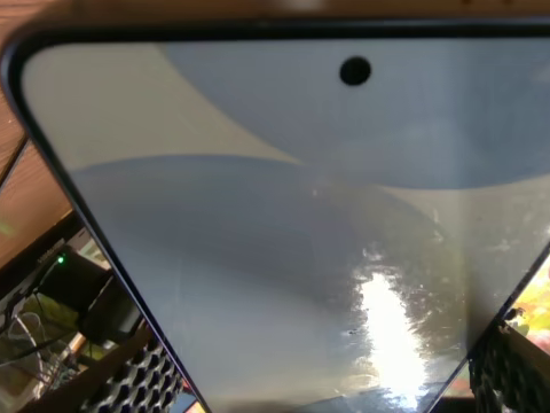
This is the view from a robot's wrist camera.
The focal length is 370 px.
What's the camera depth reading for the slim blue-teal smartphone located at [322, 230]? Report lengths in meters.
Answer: 0.068
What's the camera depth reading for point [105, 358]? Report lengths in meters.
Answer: 0.075
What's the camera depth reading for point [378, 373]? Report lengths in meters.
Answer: 0.102
